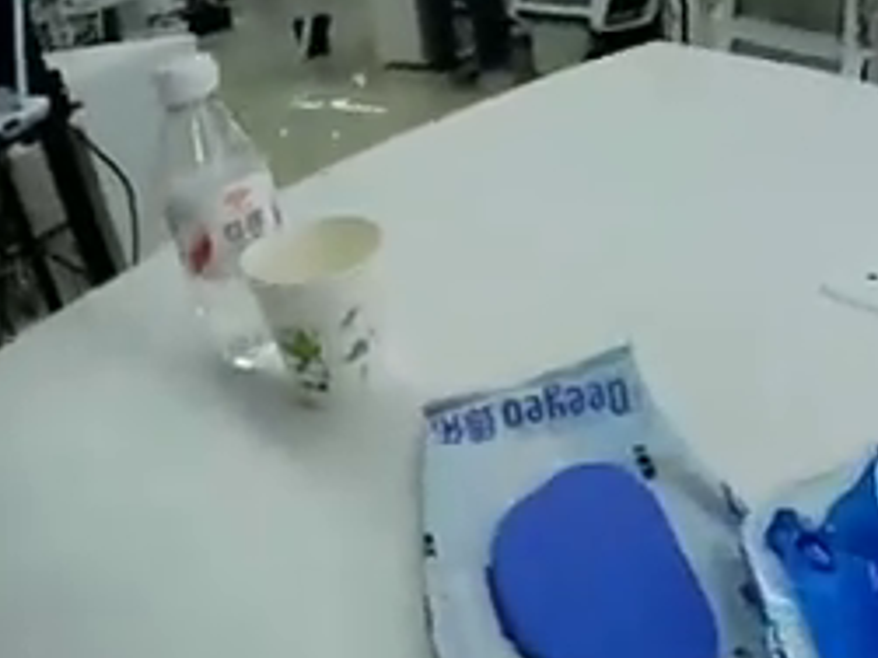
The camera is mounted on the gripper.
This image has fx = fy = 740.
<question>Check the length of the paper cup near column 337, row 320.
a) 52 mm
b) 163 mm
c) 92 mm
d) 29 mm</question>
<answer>c) 92 mm</answer>
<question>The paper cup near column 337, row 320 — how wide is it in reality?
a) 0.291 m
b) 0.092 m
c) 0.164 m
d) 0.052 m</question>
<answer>d) 0.052 m</answer>
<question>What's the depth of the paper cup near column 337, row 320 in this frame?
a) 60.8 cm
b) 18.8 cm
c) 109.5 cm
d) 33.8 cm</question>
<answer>d) 33.8 cm</answer>
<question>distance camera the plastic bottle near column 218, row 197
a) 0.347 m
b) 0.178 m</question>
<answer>a) 0.347 m</answer>
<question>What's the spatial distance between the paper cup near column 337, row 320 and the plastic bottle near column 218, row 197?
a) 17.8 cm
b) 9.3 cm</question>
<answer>b) 9.3 cm</answer>
